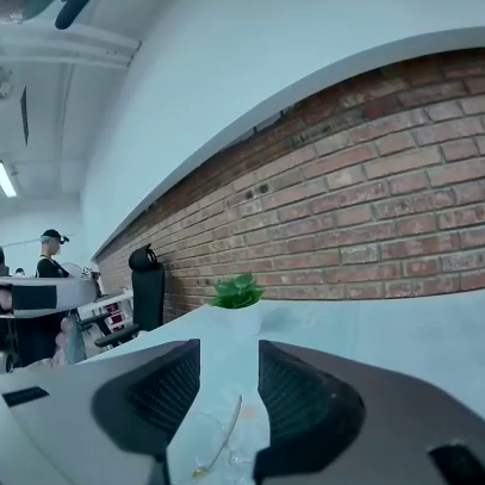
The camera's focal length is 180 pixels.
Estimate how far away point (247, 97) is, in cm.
47.6
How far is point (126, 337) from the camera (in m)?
0.75
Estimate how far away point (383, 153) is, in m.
0.38
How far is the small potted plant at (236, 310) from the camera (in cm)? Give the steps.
Physical size: about 15.2 cm
Edge pixels: (235, 329), (239, 276)
Size in the image = sqrt((239 - 235)^2 + (329 - 276)^2) = 53 px
Distance = focal length * physical size / size in the image = 180 * 15.2 / 53 = 51.6 cm
